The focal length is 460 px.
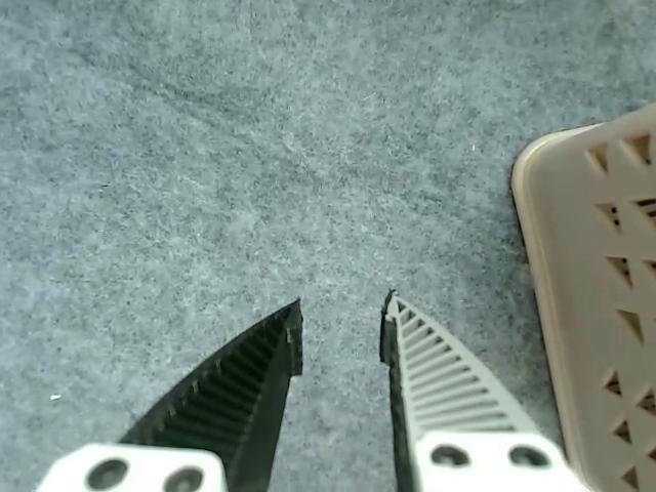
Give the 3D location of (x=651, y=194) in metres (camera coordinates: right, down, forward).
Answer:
(0.071, -0.011, 0.102)

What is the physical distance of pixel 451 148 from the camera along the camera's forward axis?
0.571 feet

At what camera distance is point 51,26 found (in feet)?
0.553

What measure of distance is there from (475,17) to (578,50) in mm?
41

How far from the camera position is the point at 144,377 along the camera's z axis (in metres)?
0.173

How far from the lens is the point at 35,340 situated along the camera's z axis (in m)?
0.171

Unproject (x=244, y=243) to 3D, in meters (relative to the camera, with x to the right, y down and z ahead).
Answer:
(-0.031, -0.001, 0.173)

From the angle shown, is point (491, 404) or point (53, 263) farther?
point (53, 263)

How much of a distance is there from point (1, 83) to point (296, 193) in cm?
11.5

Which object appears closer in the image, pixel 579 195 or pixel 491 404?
pixel 491 404

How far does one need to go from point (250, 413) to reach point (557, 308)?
0.116 m

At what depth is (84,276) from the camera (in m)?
0.172

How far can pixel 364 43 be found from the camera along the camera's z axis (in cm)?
17.2

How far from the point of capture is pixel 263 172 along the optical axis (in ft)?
0.566

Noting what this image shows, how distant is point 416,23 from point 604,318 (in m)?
0.120

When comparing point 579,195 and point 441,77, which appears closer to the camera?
point 579,195

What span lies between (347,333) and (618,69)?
143mm

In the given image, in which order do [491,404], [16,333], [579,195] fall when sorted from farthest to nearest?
[16,333] > [579,195] > [491,404]

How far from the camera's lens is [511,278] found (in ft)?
0.577

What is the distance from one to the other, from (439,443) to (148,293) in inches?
5.07

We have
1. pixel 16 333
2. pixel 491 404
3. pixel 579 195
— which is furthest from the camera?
pixel 16 333

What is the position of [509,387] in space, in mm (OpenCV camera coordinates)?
(70, 54, 178)

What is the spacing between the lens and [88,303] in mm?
172
